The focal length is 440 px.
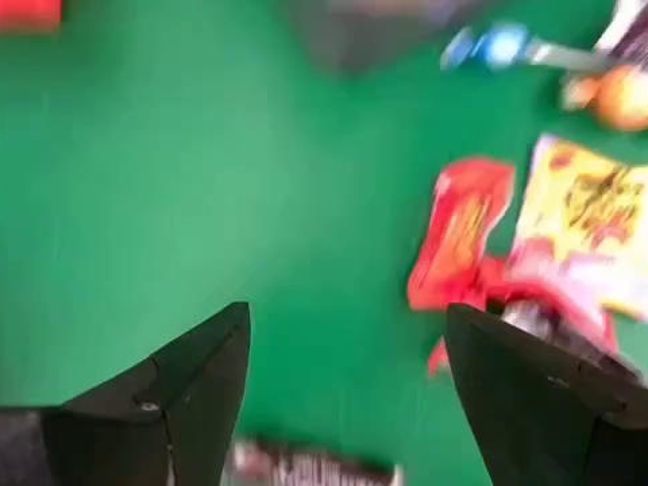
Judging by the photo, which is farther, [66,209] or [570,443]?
[66,209]

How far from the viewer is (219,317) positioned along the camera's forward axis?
0.306 ft

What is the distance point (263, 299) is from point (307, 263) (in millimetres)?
27

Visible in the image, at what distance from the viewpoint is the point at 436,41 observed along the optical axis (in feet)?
0.79

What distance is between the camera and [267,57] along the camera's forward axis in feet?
0.74

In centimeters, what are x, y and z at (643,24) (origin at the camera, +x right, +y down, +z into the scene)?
(15.8, -10.8, 22.8)

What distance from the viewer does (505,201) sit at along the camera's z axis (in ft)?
0.70

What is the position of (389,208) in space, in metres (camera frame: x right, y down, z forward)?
(0.032, -0.017, 0.223)

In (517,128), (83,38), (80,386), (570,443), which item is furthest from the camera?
(517,128)

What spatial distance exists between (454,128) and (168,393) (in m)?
0.21

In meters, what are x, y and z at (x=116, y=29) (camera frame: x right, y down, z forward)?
(-0.106, -0.109, 0.215)

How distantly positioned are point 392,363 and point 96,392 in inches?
6.67

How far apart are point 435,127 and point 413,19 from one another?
0.200 feet

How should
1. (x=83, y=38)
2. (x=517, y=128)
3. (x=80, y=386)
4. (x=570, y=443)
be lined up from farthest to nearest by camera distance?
(x=517, y=128)
(x=83, y=38)
(x=80, y=386)
(x=570, y=443)

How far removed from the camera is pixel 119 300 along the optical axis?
0.649 ft

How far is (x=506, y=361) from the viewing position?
79mm

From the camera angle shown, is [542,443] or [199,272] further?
[199,272]

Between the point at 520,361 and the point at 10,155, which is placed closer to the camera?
the point at 520,361

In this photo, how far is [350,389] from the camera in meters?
0.21

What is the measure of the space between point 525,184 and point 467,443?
5.25 inches

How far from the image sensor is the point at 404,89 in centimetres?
23.3

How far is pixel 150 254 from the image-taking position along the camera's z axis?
203 mm

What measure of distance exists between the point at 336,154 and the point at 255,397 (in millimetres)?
125
